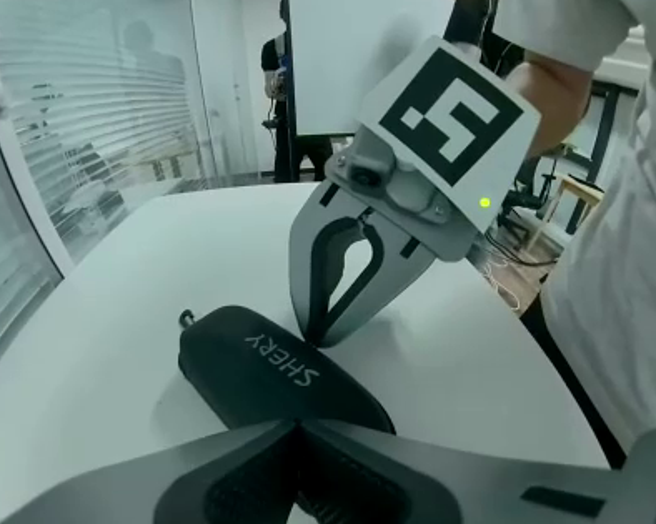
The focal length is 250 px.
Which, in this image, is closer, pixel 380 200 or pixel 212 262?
pixel 380 200

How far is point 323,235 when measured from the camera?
0.578ft

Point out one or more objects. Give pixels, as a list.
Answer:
- big glass wall (17,213)

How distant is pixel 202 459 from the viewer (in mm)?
57

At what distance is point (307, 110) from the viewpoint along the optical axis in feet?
3.71

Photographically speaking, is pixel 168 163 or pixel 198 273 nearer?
pixel 198 273

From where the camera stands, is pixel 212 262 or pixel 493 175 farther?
pixel 212 262

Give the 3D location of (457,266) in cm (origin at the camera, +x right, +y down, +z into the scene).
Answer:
(16.9, 0.3, 31.8)

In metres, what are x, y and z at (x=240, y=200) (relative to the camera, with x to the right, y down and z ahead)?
(-0.170, -0.126, 0.481)

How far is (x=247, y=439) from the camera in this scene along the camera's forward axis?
0.252 feet

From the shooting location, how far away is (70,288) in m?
0.25

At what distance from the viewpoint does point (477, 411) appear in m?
0.16

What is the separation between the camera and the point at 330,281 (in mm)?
198

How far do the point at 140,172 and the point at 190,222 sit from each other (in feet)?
1.01

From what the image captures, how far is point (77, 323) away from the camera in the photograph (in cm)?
19.8

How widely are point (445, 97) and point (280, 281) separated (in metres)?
0.22

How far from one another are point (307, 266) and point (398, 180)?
0.265 feet

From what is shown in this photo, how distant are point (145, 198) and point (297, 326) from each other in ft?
1.94
